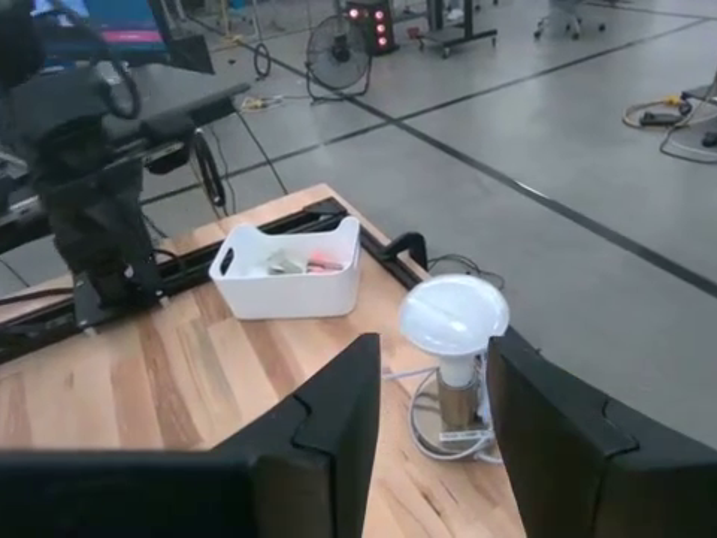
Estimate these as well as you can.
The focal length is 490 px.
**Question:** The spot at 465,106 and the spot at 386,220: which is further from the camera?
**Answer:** The spot at 465,106

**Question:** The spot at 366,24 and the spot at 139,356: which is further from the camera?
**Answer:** The spot at 366,24

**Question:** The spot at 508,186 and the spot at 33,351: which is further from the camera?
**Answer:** The spot at 508,186

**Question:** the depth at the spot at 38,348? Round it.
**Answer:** ~0.7 metres

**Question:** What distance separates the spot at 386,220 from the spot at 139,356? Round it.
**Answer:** ~2.0 metres

